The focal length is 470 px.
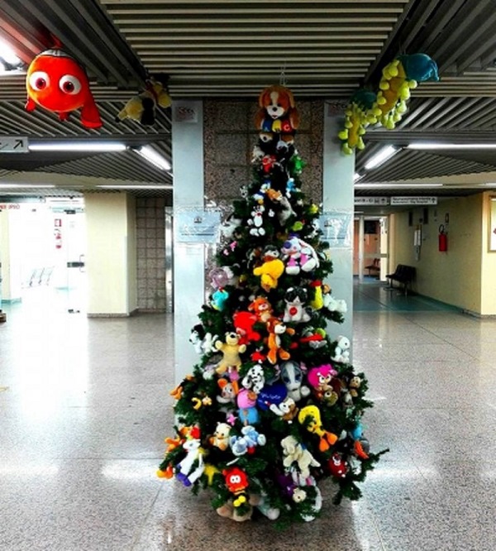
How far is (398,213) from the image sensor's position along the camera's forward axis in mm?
14250

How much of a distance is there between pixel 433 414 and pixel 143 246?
7.28 m

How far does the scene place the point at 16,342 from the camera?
702 cm

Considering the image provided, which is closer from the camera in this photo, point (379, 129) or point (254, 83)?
point (254, 83)

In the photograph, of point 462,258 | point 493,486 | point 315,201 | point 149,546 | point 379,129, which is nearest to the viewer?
point 149,546

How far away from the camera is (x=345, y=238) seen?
3391 millimetres

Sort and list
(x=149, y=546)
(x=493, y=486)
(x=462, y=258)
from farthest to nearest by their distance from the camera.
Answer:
1. (x=462, y=258)
2. (x=493, y=486)
3. (x=149, y=546)

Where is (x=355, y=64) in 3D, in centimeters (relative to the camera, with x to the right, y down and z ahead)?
(63, -125, 281)

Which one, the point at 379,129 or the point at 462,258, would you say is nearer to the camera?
the point at 379,129

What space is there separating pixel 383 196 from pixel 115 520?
8.87 m

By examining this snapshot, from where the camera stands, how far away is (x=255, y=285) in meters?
2.52

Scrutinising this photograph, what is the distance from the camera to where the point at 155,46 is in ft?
8.36

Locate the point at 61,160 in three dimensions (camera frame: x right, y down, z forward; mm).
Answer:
(-2098, -1298, 5328)

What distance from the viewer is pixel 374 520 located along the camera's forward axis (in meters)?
2.45

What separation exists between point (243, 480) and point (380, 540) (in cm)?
72

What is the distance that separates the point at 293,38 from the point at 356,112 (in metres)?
0.75

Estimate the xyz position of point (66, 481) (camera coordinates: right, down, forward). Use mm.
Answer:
(-1100, 1251, 2871)

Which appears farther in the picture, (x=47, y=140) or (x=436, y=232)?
(x=436, y=232)

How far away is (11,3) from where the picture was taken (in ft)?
7.29

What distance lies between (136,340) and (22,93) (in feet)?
14.2

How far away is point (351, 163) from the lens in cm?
332

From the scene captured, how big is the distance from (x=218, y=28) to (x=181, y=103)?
1033 millimetres

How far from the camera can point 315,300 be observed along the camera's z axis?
98.2 inches
